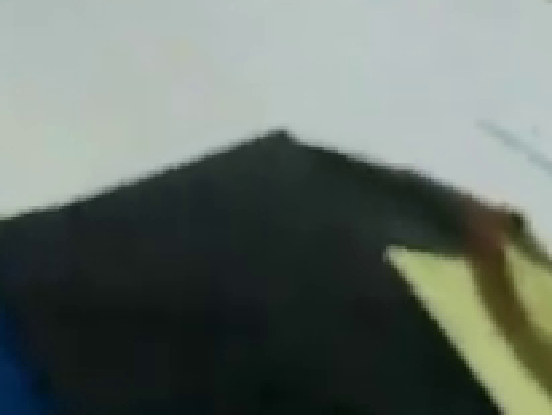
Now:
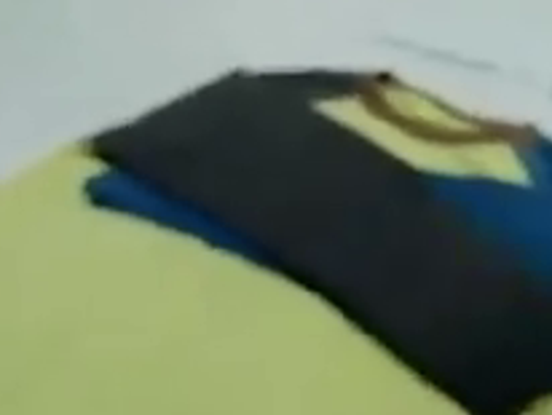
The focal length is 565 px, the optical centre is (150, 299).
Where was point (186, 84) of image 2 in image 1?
[191, 139]
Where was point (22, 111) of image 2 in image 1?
out of view
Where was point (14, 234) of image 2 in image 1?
out of view
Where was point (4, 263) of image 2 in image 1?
out of view
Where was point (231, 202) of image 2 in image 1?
out of view
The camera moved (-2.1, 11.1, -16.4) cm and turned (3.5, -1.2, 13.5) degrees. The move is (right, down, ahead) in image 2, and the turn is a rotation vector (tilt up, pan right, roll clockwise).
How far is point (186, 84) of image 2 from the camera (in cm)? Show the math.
In image 1: (191, 139)
Lens distortion: too large to triangulate
Depth by eye: about 43.8 cm
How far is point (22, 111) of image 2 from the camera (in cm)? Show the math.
In image 1: out of view, so can't triangulate
Depth by eye: about 46.8 cm
